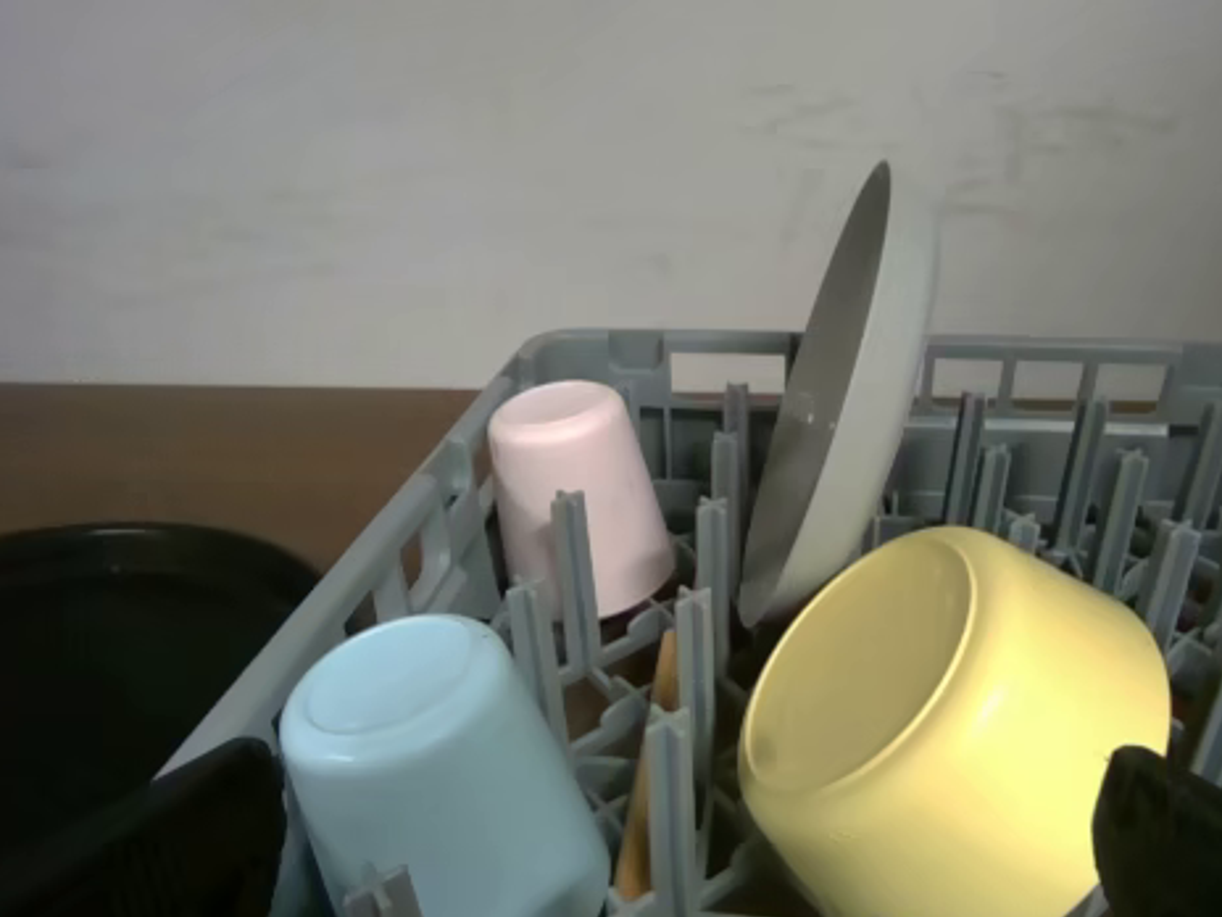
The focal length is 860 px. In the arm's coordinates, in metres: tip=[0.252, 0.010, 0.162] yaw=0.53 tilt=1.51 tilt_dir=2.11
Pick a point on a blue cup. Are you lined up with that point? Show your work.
Blue cup: pixel (443, 776)
Spot straight below the gripper: below the picture
Offset right in the picture ≈ -0.057 m
Offset up in the picture ≈ 0.069 m
Picture right, in the arm's axes = (cos(yaw), sin(yaw)) = (cos(0.53), sin(0.53)) = (0.863, 0.506)
Picture up, in the arm's axes = (-sin(yaw), cos(yaw)) = (-0.506, 0.863)
Move = offset right · picture right + offset up · picture up = -0.057 · (0.863, 0.506) + 0.069 · (-0.506, 0.863) = (-0.084, 0.031) m
Goal = tip + move = (0.252, 0.010) + (-0.084, 0.031) = (0.168, 0.041) m
Distance to move = √((-0.084)² + 0.031²) = 0.090 m
Lined up (within 0.02 m)? 0.090 ≥ 0.02, so no
